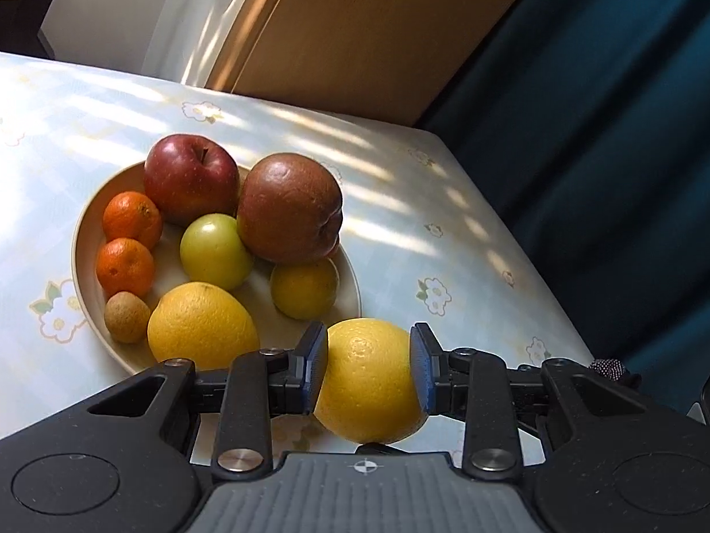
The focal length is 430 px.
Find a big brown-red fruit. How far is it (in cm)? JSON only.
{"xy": [292, 208], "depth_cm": 22.8}
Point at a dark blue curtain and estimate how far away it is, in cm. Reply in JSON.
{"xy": [691, 102], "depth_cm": 44.1}
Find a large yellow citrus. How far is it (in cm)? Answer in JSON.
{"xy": [366, 395], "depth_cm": 14.1}
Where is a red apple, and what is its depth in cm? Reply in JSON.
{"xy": [191, 179], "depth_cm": 24.6}
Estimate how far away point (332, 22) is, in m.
0.457
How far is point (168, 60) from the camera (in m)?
0.748
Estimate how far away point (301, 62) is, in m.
0.490
